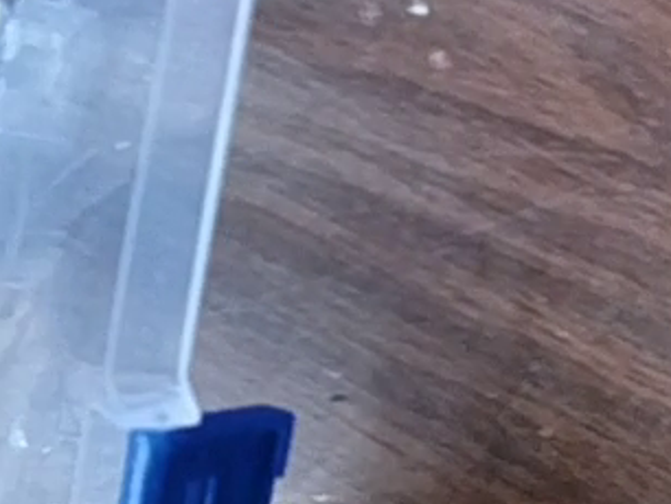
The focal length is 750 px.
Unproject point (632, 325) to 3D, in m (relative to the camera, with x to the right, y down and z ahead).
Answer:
(0.037, 0.009, 0.088)

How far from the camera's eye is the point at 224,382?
0.329 feet

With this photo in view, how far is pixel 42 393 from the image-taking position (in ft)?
0.33

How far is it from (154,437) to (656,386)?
63 mm

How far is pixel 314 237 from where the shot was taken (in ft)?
0.32

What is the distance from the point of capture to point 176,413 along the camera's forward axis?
0.06 meters

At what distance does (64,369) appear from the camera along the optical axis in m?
0.10

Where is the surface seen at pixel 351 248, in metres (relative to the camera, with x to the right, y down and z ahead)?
(0.002, 0.000, 0.097)

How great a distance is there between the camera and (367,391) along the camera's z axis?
0.313ft

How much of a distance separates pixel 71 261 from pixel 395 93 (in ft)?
0.17

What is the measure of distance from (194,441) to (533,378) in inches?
1.90

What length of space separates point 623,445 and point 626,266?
0.02 metres

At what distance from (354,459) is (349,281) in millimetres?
23

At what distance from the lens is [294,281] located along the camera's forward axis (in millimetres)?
99

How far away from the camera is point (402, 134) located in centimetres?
9.7

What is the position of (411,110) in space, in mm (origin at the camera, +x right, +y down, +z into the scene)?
(10, -18, 97)

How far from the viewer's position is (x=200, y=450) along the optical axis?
0.06 m
